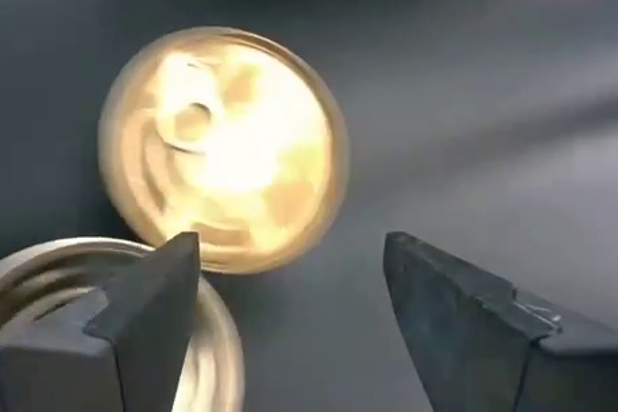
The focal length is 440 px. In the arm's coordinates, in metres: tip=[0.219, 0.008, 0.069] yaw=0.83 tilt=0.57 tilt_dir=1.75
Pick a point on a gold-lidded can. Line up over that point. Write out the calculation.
Gold-lidded can: pixel (224, 146)
Spot straight below the gripper: (236, 240)
Error right in the picture ≈ -0.005 m
Error up in the picture ≈ 0.032 m
Picture right, in the arm's axes = (cos(yaw), sin(yaw)) = (cos(0.83), sin(0.83)) = (0.675, 0.738)
Picture up, in the arm's axes = (-sin(yaw), cos(yaw)) = (-0.738, 0.675)
Move = error right * picture right + error up * picture up = -0.005 * (0.675, 0.738) + 0.032 * (-0.738, 0.675) = (-0.027, 0.018) m
Target = tip + move = (0.219, 0.008) + (-0.027, 0.018) = (0.192, 0.026) m
Distance to move = sqrt((-0.027)^2 + 0.018^2) = 0.032 m
Lined up to begin with (within 0.02 m)? 0.032 >= 0.02, so no
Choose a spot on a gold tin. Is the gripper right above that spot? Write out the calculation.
Gold tin: pixel (50, 272)
Spot straight below the gripper: (236, 240)
Error right in the picture ≈ -0.058 m
Error up in the picture ≈ -0.007 m
Picture right, in the arm's axes = (cos(yaw), sin(yaw)) = (cos(0.83), sin(0.83)) = (0.675, 0.738)
Picture up, in the arm's axes = (-sin(yaw), cos(yaw)) = (-0.738, 0.675)
Move = error right * picture right + error up * picture up = -0.058 * (0.675, 0.738) + (-0.007) * (-0.738, 0.675) = (-0.034, -0.048) m
Target = tip + move = (0.219, 0.008) + (-0.034, -0.048) = (0.185, -0.040) m
Distance to move = sqrt((-0.034)^2 + (-0.048)^2) = 0.059 m
Lined up (within 0.02 m)? 0.059 >= 0.02, so no
